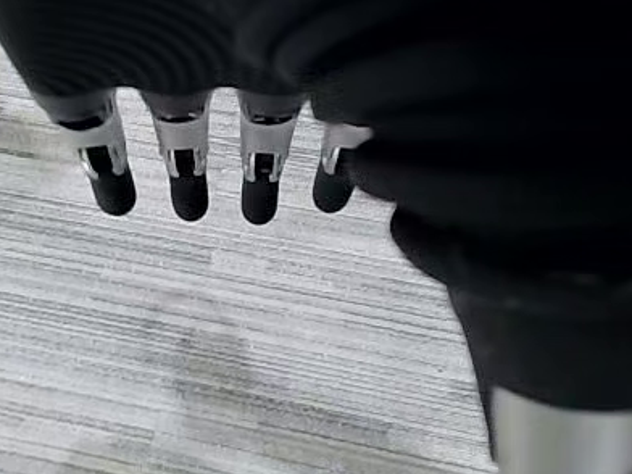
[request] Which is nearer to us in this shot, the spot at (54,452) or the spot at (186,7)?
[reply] The spot at (186,7).
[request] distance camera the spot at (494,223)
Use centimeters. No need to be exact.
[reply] 5 cm.
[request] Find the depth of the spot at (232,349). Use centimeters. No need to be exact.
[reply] 59 cm.
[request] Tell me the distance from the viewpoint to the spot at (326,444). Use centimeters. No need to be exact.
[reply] 55 cm.
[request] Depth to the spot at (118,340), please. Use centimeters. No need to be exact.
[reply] 57 cm.
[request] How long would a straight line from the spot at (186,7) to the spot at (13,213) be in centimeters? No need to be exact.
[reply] 68 cm.
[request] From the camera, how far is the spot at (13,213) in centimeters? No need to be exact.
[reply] 63 cm.
